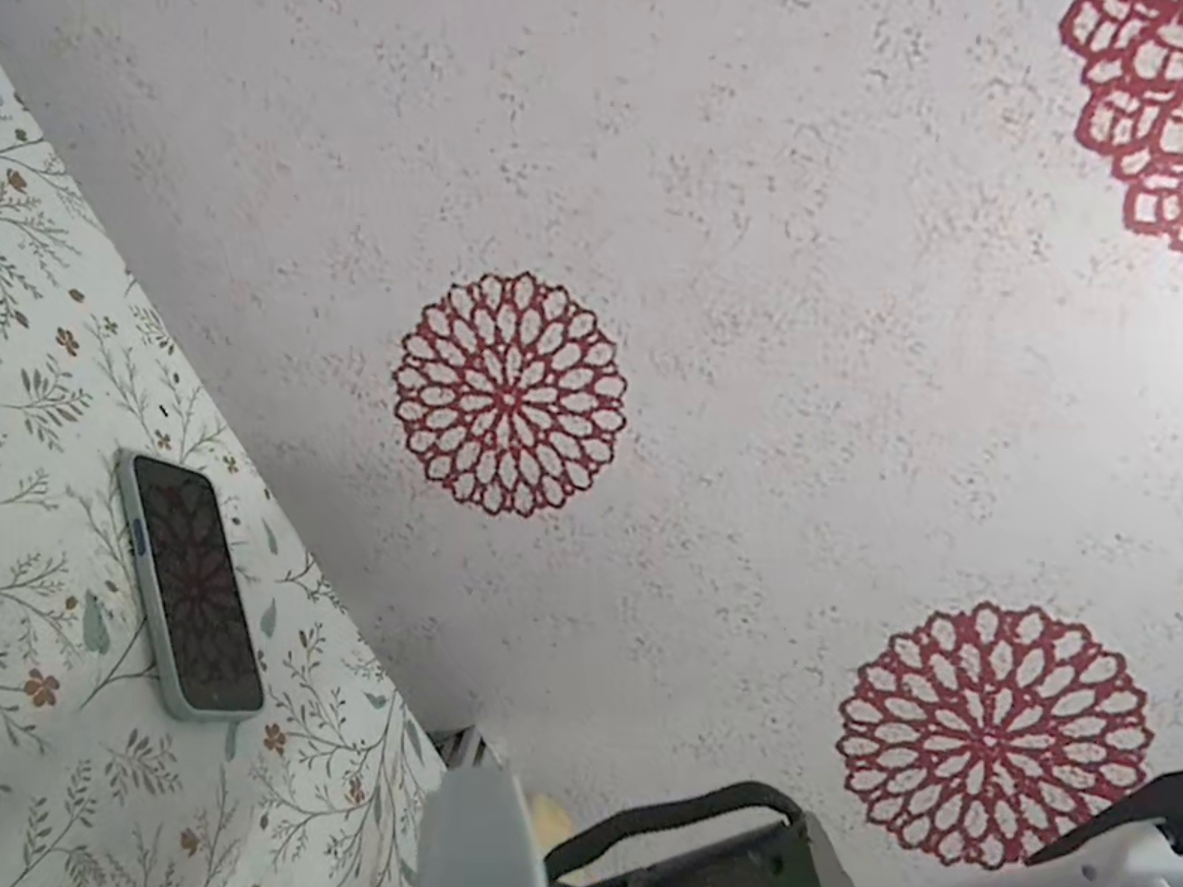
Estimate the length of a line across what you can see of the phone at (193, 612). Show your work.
True span ≈ 14.3 cm
Edge pixels: (157, 458), (218, 719)
Apparent span = √((218 − 157)² + (719 − 458)²) = 268 px
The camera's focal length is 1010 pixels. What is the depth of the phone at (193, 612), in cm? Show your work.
Depth = focal length × true span / apparent span = 1010 × 14.3 / 268 = 53.9 cm
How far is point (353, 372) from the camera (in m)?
0.743
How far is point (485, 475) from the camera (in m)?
0.747
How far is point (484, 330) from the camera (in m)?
0.713
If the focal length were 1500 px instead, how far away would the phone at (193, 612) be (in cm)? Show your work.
Depth = focal length × true span / apparent span = 1500 × 14.3 / 268 = 80.0 cm
